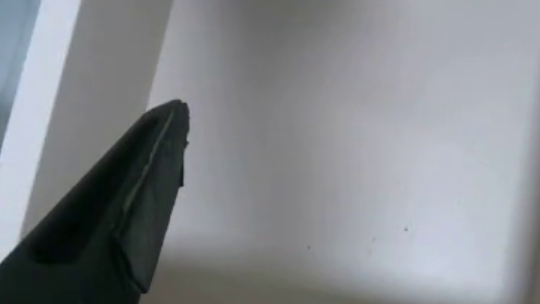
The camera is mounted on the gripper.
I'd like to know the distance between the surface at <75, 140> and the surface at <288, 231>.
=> 15.9 centimetres
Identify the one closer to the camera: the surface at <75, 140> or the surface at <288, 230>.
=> the surface at <75, 140>
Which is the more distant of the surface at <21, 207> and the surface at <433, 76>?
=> the surface at <433, 76>
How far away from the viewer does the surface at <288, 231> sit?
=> 36.7 centimetres
